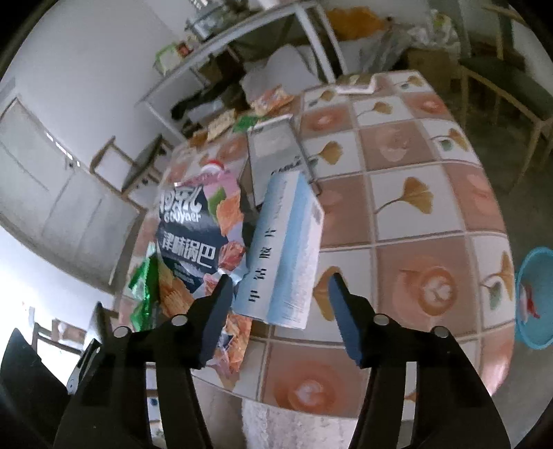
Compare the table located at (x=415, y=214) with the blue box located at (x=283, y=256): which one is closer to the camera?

blue box

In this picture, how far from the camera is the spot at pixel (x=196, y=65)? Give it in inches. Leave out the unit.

51.3

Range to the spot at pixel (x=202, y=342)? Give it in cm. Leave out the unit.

6.6

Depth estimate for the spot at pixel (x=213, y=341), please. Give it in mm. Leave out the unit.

79

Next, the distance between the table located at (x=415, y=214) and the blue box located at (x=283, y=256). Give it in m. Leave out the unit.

0.141

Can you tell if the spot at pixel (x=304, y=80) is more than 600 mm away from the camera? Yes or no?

yes

